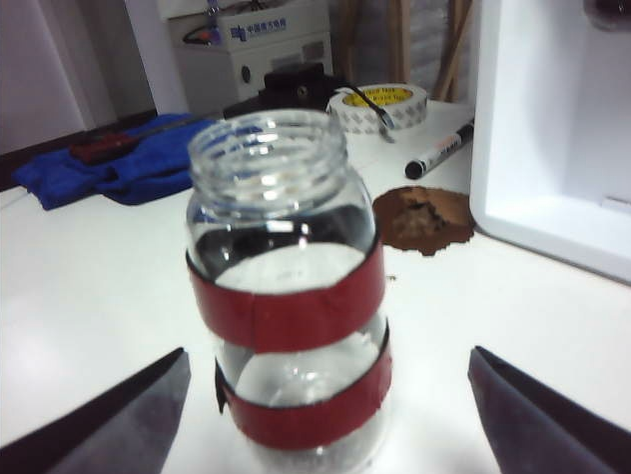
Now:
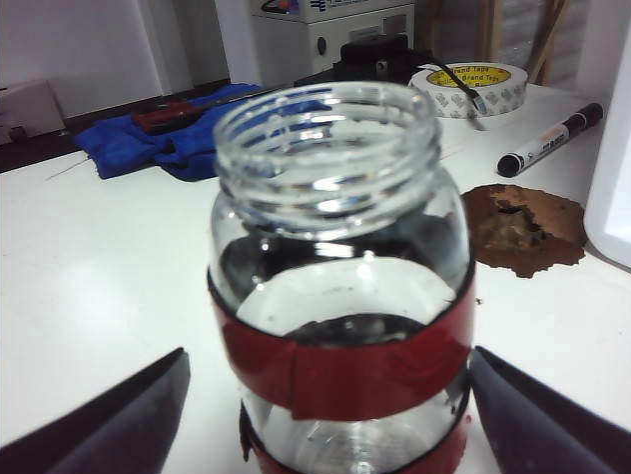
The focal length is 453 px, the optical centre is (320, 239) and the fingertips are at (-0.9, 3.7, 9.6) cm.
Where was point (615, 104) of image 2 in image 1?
[478, 107]
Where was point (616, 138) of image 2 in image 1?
[483, 136]
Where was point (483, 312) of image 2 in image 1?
[397, 285]
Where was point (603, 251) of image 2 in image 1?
[487, 229]
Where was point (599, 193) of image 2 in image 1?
[477, 183]
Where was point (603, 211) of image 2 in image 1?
[481, 197]
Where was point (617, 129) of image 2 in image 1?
[479, 129]
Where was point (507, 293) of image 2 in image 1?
[416, 270]
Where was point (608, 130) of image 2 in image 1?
[476, 130]
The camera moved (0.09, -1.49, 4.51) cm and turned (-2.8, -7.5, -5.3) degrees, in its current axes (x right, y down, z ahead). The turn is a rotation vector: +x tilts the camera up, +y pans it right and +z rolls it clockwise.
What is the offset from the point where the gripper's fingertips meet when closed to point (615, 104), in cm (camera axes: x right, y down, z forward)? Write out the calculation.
Same point in image 1: (478, 107)
Lens distortion: small
Corrected for the turn = (478, 107) rotated by (2.8, 7.5, 5.3) degrees = (565, 93)
Parallax in x = 565 − 615 = -50 px
Pixels from centre = 565 − 320 = 245 px
Depth = (focal length × move right − pixels from centre × move ahead) / parallax = (453 × 0.09 − 245 × 4.51) / (-50) = (40.77 − 1104.95) / (-50) = -1064.18 / (-50) = 21.3 cm
Right of the camera = (x − centre x) × depth / focal length = (615 − 320) × 21.3 / 453 = 13.9 cm
Down from the camera = (y − centre y) × depth / focal length = (104 − 239) × 21.3 / 453 = -6.3 cm
Offset = (right, down, depth) − fingertips = (13.9, -6.3, 21.3) − (-0.9, 3.7, 9.6) = (14.8, -10.0, 11.7) cm
Between the fingers? no
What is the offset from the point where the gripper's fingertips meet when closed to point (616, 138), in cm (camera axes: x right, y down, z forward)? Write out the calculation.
Same point in image 1: (483, 136)
Lens distortion: small
Corrected for the turn = (483, 136) rotated by (2.8, 7.5, 5.3) degrees = (567, 125)
Parallax in x = 567 − 616 = -49 px
Pixels from centre = 567 − 320 = 247 px
Depth = (focal length × move right − pixels from centre × move ahead) / parallax = (453 × 0.09 − 247 × 4.51) / (-49) = (40.77 − 1113.97) / (-49) = -1073.2 / (-49) = 21.9 cm
Right of the camera = (x − centre x) × depth / focal length = (616 − 320) × 21.9 / 453 = 14.3 cm
Down from the camera = (y − centre y) × depth / focal length = (138 − 239) × 21.9 / 453 = -4.9 cm
Offset = (right, down, depth) − fingertips = (14.3, -4.9, 21.9) − (-0.9, 3.7, 9.6) = (15.2, -8.6, 12.3) cm
Between the fingers? no
